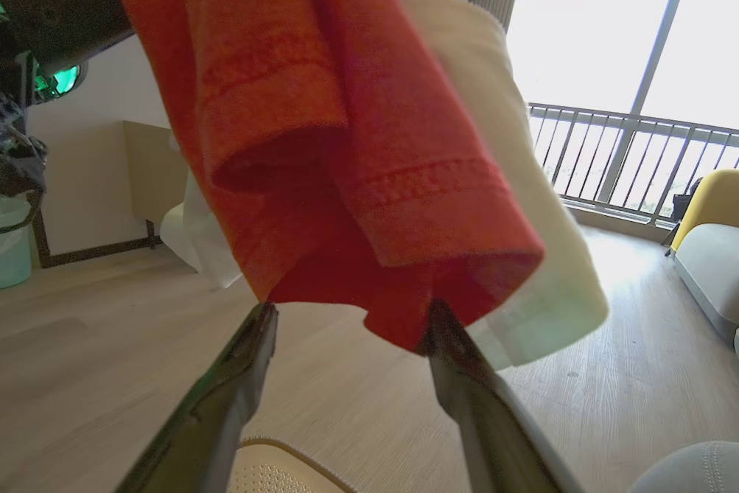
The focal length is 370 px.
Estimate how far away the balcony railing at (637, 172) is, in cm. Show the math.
Actual size ≈ 76.5 cm
Opposite edges: (631, 218), (645, 116)
Apparent size = √((645 − 631)² + (218 − 116)²) = 103 px
Depth = focal length × actual size ÷ apparent size = 370 × 76.5 ÷ 103 = 274.8 cm
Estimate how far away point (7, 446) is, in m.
0.619
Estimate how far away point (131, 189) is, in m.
1.417
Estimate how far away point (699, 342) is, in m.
1.287
